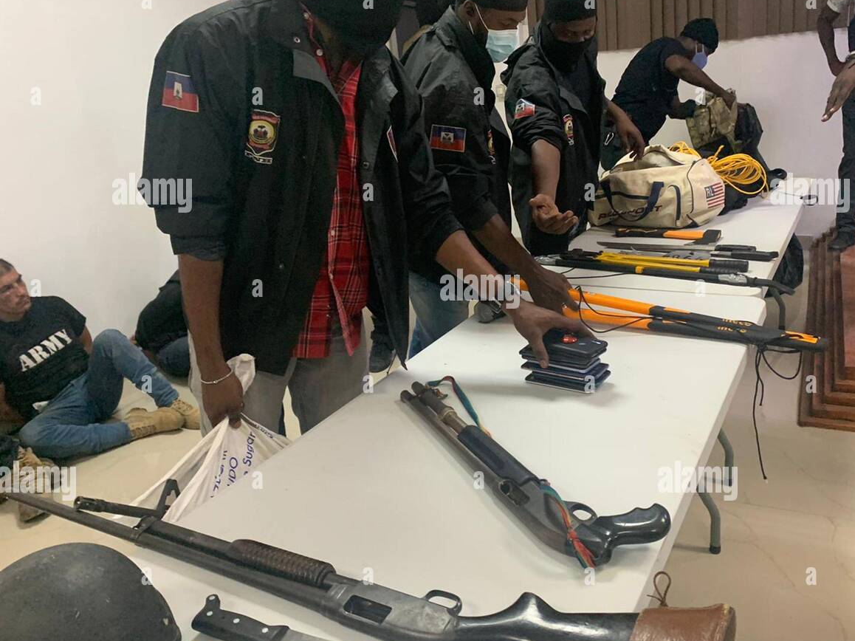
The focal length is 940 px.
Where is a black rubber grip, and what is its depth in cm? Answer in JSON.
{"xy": [280, 561], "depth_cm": 135.9}
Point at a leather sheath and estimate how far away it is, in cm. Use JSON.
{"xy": [684, 630], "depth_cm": 114.6}
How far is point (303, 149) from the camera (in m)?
1.736
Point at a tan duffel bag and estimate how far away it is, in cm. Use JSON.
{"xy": [658, 192], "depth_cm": 296.1}
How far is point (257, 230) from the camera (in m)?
1.735
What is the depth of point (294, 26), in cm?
166.7
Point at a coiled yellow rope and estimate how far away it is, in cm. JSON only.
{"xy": [732, 169], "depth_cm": 339.8}
